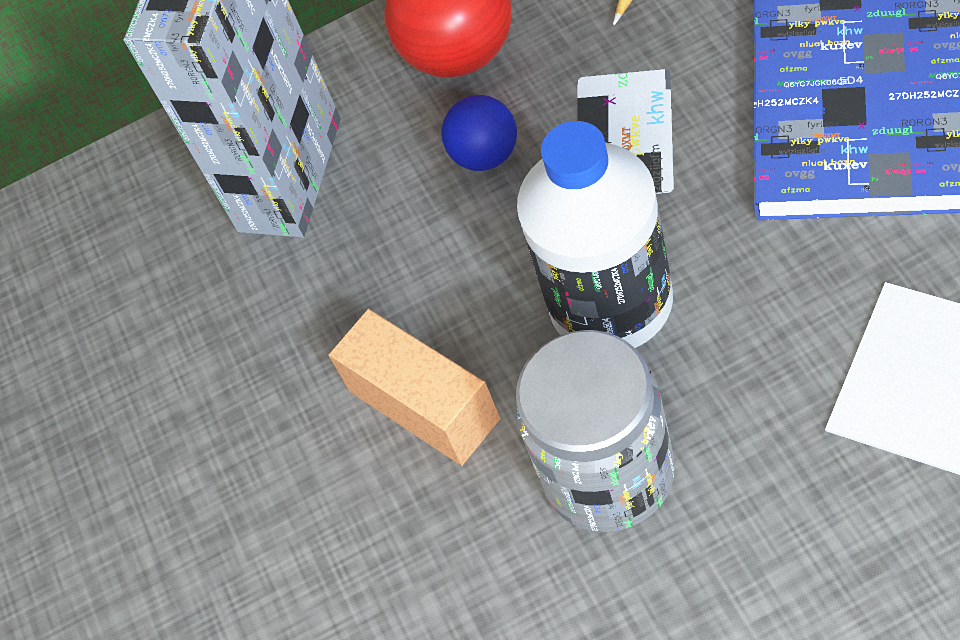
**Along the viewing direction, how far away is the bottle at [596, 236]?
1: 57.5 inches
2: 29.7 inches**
2

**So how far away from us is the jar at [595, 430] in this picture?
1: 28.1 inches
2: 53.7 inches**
1

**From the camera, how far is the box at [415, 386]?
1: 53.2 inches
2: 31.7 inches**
2

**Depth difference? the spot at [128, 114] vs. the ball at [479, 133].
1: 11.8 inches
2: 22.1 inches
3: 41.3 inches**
2

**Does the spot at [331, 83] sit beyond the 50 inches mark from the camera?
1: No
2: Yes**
1

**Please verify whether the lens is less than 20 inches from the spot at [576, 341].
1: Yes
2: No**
2

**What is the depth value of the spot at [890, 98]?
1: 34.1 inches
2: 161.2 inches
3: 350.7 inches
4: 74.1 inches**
1

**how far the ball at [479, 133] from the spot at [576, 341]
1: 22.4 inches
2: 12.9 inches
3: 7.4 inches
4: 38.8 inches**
3

